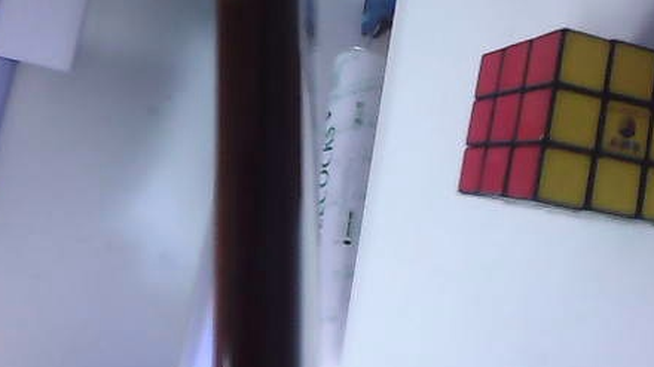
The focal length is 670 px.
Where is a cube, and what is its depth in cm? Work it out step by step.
Position in the image: (583, 121)
Edges: (572, 209), (599, 38)
Size in the image = √((599 − 572)² + (209 − 38)²) = 173 px
Physical size ≈ 5.7 cm
Depth = focal length × physical size / size in the image = 670 × 5.7 / 173 = 22.1 cm
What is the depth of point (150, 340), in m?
0.73
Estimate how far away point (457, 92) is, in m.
0.45
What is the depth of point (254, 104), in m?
0.08
